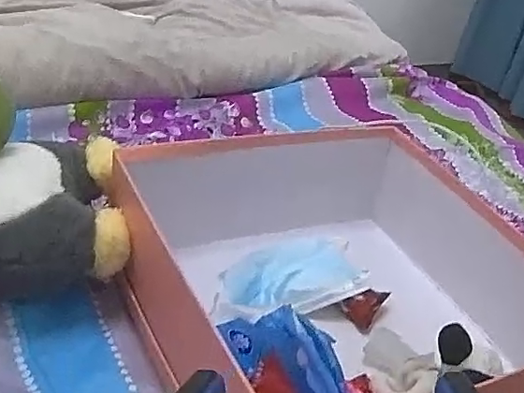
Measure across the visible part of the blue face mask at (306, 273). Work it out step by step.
Physical size ≈ 13.3 cm
Edges: (219, 283), (360, 268)
Size in pixels = √((360 − 219)² + (283 − 268)²) = 142 px
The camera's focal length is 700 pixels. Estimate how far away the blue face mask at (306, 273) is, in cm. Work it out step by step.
Distance from the camera = focal length × physical size / size in pixels = 700 × 13.3 / 142 = 65.6 cm
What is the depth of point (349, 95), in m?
1.052
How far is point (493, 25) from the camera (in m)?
2.596
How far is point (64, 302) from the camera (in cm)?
58.3
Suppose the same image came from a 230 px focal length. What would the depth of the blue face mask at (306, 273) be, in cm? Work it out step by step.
Distance from the camera = focal length × physical size / size in pixels = 230 × 13.3 / 142 = 21.5 cm
